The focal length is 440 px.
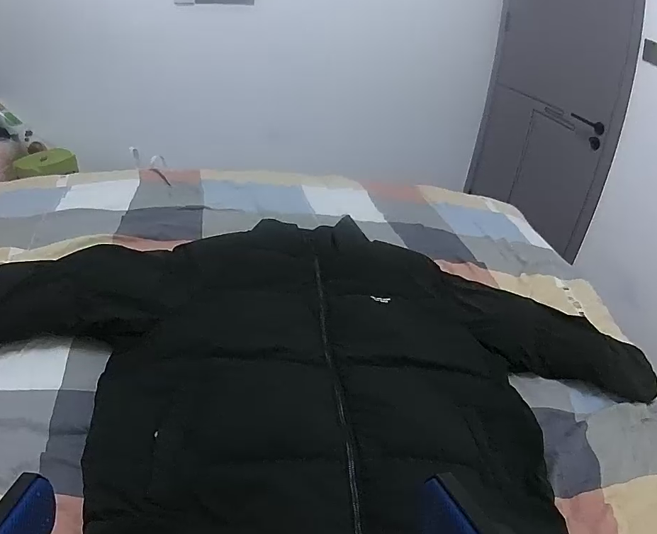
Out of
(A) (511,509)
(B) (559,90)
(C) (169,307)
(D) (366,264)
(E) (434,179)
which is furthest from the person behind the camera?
(E) (434,179)

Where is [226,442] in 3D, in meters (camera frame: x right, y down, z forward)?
(-0.106, 0.186, 0.429)

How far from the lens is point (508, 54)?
78.89 inches

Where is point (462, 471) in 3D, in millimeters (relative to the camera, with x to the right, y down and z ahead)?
(165, 225, 453)

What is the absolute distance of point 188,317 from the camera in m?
0.611

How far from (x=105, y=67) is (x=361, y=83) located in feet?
3.980

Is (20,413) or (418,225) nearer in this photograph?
(20,413)

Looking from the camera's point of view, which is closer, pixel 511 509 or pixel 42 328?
pixel 511 509

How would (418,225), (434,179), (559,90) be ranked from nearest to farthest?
(418,225), (559,90), (434,179)

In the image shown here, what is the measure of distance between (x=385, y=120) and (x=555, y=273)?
140.3cm

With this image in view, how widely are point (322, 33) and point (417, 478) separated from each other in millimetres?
2000

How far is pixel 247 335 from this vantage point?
598 millimetres

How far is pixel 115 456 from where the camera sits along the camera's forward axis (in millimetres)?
397

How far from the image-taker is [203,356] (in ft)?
1.808

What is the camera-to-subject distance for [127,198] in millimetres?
990

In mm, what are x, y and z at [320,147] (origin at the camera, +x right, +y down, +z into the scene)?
(-22, -613, 2207)

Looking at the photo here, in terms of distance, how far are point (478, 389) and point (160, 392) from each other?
442mm

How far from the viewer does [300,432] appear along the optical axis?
457 mm

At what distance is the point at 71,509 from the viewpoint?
0.356 m

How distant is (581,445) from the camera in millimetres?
584

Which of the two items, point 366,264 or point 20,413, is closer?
point 20,413

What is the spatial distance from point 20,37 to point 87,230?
151.8cm

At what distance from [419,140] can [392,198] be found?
1.241 metres
